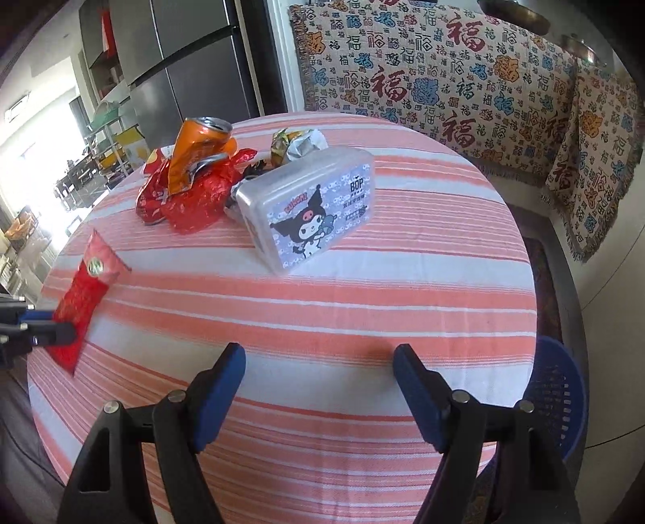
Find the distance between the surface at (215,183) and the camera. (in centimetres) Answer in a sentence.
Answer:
Measured from the camera, the surface at (215,183) is 20.7 centimetres away.
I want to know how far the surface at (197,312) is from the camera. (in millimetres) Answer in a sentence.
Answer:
The camera is separated from the surface at (197,312) by 159 millimetres.
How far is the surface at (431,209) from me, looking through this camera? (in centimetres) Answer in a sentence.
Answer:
Relative to the camera, the surface at (431,209) sits at a depth of 20.2 centimetres.
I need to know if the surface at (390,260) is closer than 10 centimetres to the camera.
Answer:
Nope
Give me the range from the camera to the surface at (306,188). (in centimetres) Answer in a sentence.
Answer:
The camera sees the surface at (306,188) at a depth of 13.7 centimetres.
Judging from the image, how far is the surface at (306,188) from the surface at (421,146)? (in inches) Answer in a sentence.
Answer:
A straight line from the surface at (306,188) to the surface at (421,146) would be 10.0 inches long.
